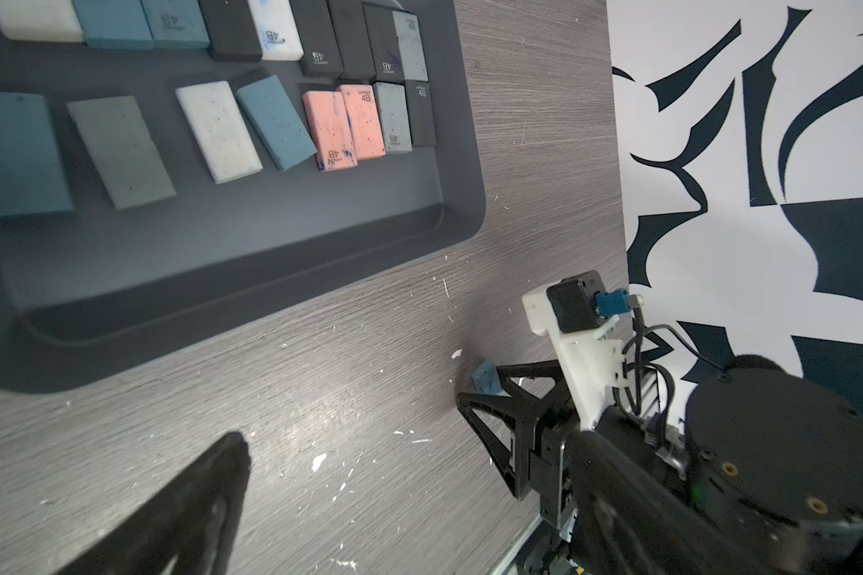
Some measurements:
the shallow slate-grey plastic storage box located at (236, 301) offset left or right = Left by 9.3 cm
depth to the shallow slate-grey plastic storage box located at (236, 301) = 18.8 cm
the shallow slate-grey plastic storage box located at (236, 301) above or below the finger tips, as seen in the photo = Above
